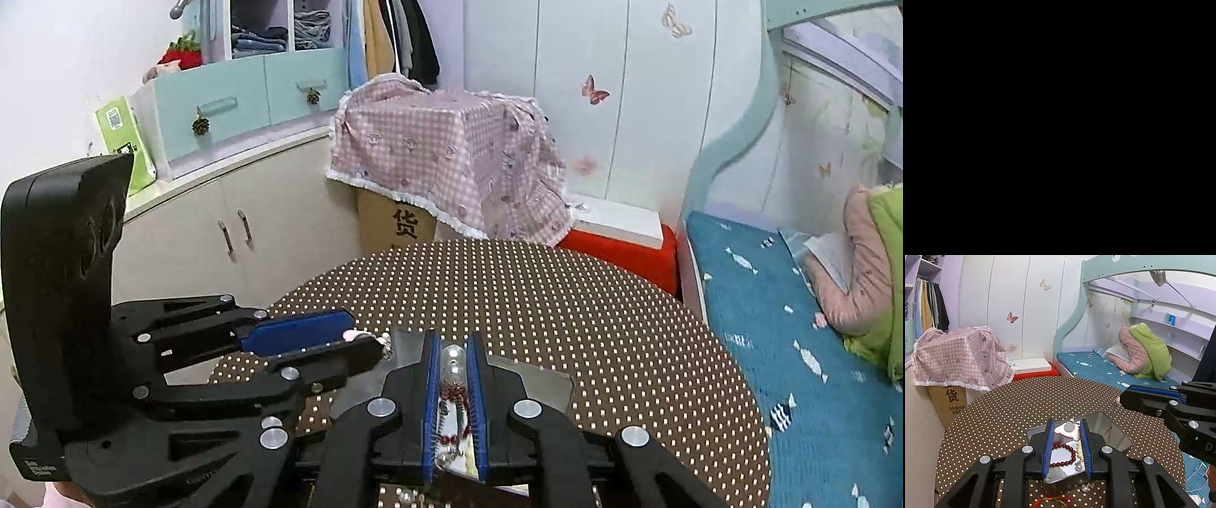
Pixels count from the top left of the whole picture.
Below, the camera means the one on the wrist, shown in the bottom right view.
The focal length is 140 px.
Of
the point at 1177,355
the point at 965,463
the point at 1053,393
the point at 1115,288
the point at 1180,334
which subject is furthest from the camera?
the point at 1115,288

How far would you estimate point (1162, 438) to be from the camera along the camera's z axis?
0.832 ft

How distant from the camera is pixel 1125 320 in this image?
1747 mm

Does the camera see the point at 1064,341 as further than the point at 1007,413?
Yes

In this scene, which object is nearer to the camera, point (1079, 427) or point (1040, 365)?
point (1079, 427)

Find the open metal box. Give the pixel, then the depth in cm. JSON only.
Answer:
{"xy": [1114, 430], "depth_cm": 21.7}

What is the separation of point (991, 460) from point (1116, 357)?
1.553 m

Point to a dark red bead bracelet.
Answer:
(1064, 455)

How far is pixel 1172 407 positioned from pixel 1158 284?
1063mm

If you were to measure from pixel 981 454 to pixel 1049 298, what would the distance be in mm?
1556

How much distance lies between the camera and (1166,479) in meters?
0.043

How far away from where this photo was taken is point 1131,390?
0.111m

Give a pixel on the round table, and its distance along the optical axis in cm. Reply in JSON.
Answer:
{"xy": [998, 414], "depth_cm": 31.6}

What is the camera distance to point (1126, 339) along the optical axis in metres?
1.325

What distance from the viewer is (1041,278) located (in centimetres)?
121.2

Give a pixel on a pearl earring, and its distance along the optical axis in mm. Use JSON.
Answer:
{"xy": [1086, 487], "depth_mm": 167}

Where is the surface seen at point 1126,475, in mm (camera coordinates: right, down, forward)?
(33, 47, 53)

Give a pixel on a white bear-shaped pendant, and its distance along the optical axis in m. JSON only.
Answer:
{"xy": [1068, 430], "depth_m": 0.120}

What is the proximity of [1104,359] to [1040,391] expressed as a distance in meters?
1.337

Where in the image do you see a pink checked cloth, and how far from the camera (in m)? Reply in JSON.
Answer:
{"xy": [959, 359], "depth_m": 0.700}

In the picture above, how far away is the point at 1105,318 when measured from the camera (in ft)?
5.435

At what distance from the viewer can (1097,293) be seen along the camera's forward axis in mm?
1461

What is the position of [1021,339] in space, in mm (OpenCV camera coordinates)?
(-436, -471, 1483)
